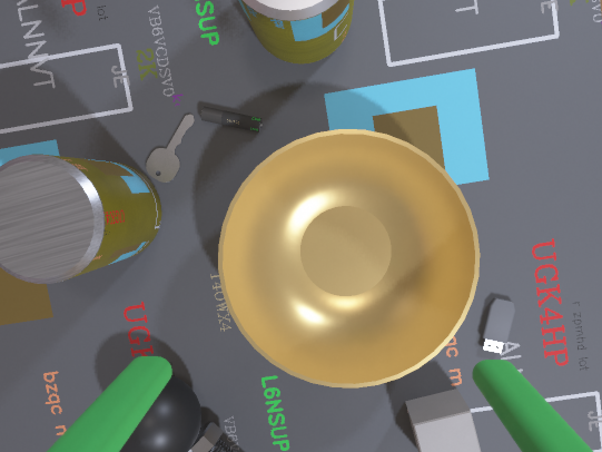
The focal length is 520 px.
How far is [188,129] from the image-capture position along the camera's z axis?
0.40 m

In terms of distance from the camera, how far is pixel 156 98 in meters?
0.40

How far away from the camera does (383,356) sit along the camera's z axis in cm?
36.8

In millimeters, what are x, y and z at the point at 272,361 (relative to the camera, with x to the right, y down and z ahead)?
(-19, 91, 350)

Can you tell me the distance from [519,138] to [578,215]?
7.3 cm

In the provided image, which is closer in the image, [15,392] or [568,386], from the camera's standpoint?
[568,386]

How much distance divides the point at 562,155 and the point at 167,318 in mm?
326

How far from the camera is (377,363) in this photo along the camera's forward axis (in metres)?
0.36

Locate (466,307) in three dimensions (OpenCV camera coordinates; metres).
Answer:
(0.109, 0.054, 0.340)

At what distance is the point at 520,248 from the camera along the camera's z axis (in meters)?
0.39

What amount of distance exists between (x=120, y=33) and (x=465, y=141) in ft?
0.88

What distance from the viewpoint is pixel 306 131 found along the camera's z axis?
39.5 cm

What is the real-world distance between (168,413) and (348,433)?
144 millimetres

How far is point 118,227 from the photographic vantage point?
0.32 metres

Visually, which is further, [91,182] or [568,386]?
[568,386]

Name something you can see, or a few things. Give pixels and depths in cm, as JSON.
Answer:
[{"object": "block", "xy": [444, 433], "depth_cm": 36.4}, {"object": "battery", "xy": [232, 119], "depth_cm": 38.7}, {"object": "ball", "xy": [165, 429], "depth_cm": 35.5}, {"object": "bowl", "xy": [348, 258], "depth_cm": 39.6}, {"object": "can", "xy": [65, 216], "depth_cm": 29.7}, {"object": "key", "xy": [168, 156], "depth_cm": 39.9}]

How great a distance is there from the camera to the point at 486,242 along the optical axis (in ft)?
1.29
